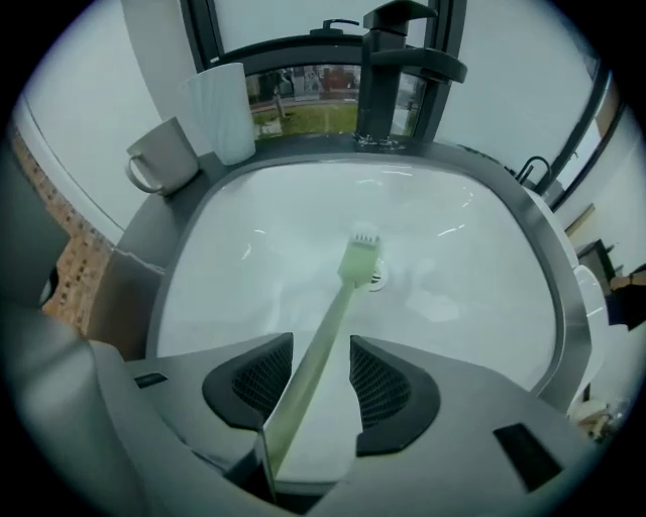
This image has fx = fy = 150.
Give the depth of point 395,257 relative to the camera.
0.291 m
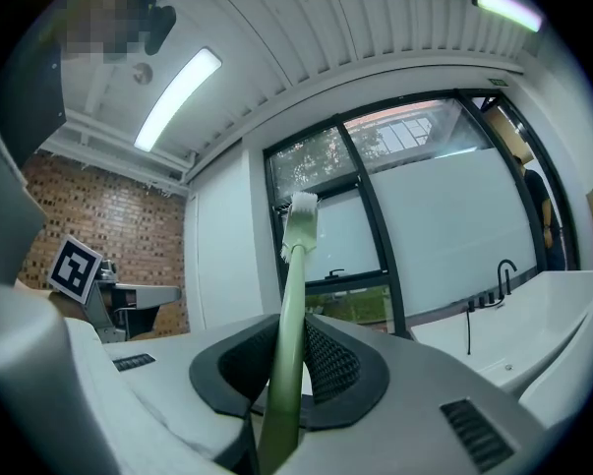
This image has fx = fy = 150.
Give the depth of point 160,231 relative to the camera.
1.609 m
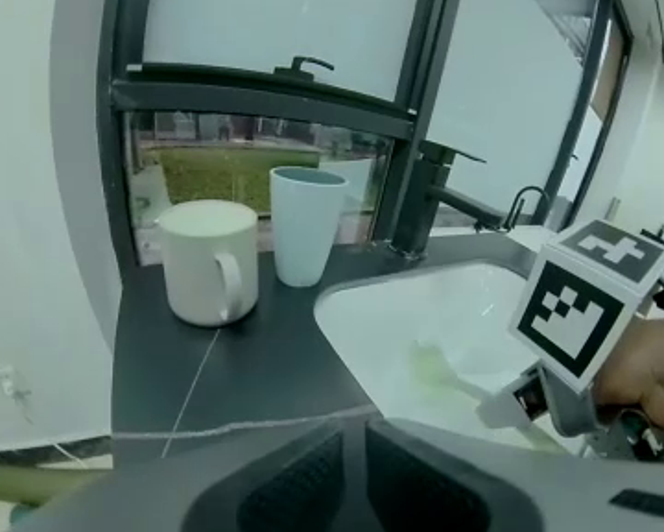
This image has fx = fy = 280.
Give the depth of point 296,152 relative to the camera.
0.842 m
